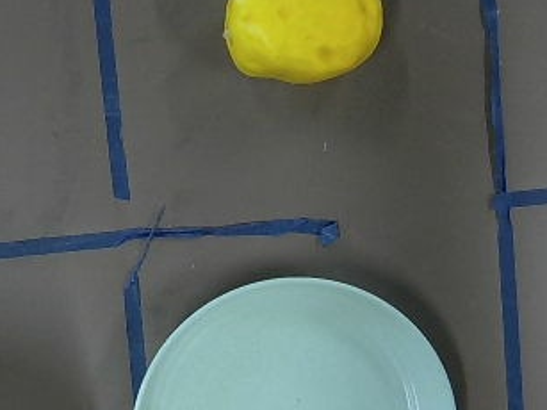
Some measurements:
Depth reading at the spot at [353, 73] (cm)? Round it.
Depth: 55 centimeters.
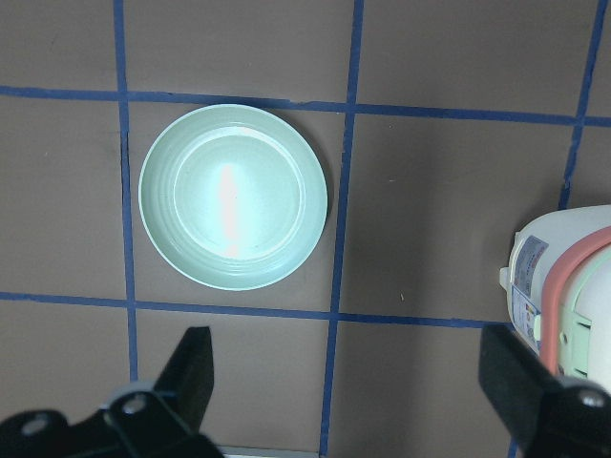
Depth reading at the spot at [2, 249] (cm)? Round it.
Depth: 52 centimeters.
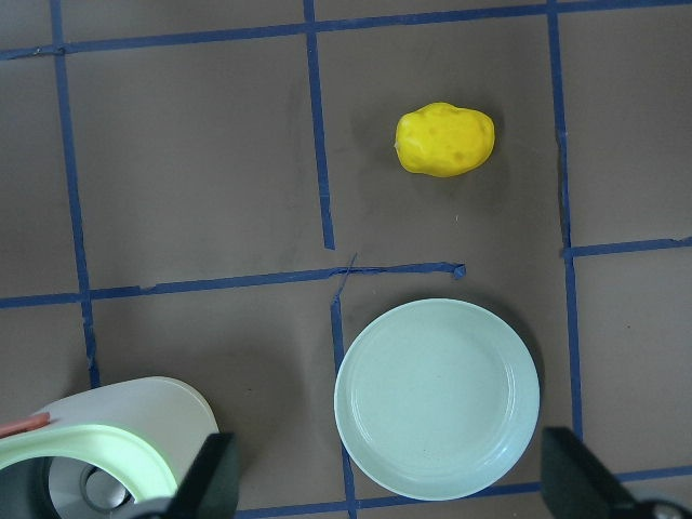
Depth reading at the spot at [235, 427] (cm)? Round it.
Depth: 54 centimeters.
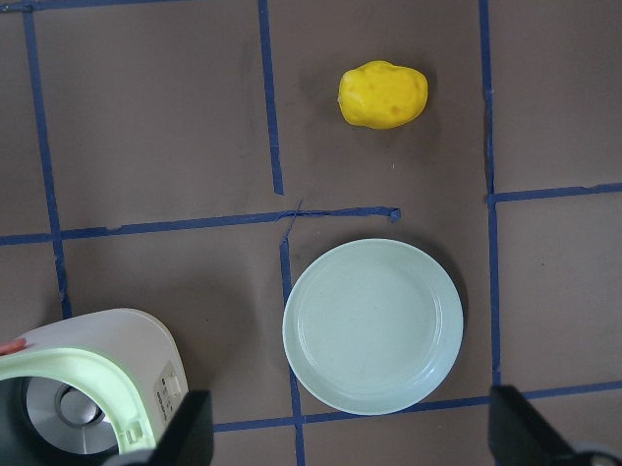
Depth reading at the spot at [191, 321] (cm)? Round it.
Depth: 54 centimeters.
